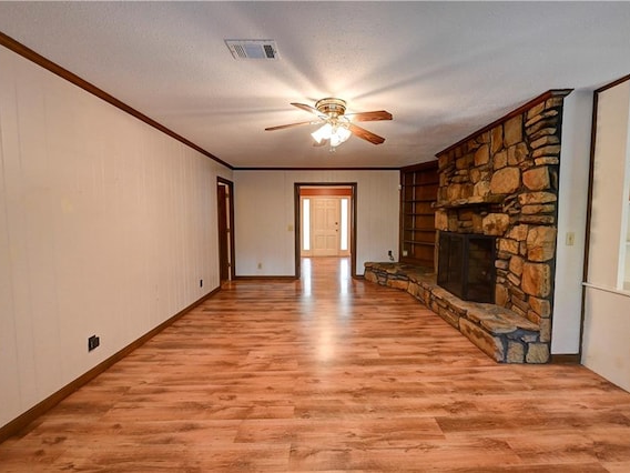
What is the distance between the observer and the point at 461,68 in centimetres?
198

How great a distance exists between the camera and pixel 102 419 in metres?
1.95

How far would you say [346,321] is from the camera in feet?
11.9

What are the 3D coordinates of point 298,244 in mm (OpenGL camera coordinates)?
(-320, -172, -6141)

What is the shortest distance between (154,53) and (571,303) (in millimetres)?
3724

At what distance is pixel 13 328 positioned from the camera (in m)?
1.79

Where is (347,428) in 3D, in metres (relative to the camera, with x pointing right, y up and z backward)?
(0.21, -1.17, -1.80)

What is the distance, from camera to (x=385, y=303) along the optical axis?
433 centimetres

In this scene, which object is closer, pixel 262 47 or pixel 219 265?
pixel 262 47

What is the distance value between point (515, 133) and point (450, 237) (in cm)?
151

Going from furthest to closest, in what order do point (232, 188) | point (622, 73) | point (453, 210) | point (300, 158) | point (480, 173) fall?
point (232, 188)
point (300, 158)
point (453, 210)
point (480, 173)
point (622, 73)

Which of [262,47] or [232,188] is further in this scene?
[232,188]

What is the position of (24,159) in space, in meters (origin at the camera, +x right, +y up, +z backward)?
(-1.76, 0.47, -1.87)

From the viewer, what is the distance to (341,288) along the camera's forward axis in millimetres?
5316

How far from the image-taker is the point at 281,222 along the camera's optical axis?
19.9ft

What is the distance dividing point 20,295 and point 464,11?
2.93 metres

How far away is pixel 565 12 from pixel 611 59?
2.67 feet

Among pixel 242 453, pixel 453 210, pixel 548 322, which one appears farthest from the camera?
pixel 453 210

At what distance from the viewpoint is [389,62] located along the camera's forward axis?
6.28 ft

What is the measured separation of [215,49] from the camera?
1810 mm

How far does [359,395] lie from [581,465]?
1.25 m

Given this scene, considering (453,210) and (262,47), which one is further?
(453,210)

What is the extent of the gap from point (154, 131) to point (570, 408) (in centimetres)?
437
